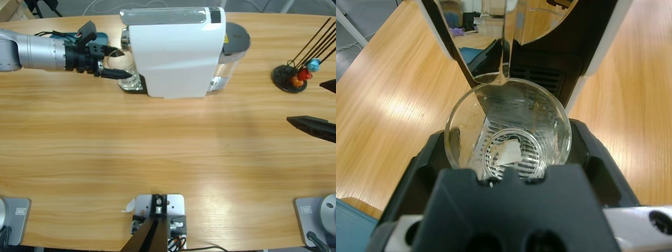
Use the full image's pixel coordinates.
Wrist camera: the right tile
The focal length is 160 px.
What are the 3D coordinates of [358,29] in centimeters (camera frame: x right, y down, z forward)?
(-163.0, -116.8, 162.3)

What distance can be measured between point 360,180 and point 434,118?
0.128 metres

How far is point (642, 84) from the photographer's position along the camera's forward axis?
0.217m

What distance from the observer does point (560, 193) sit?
0.049 m

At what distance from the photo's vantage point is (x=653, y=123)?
19.5 cm

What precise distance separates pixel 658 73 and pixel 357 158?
0.454 meters

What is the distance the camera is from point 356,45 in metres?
1.617

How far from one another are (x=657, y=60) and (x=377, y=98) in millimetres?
451

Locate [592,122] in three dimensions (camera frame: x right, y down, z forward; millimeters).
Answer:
(111, -18, 204)

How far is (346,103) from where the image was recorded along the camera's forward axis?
263mm

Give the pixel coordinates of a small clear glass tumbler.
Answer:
(508, 110)

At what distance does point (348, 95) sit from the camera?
271 millimetres

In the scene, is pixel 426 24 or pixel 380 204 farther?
pixel 426 24

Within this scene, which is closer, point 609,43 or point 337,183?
point 609,43

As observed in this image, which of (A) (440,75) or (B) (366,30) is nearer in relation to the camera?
(A) (440,75)

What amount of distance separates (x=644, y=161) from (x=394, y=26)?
50.6cm

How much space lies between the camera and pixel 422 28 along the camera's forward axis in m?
0.317

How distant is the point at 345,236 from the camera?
7.12 inches
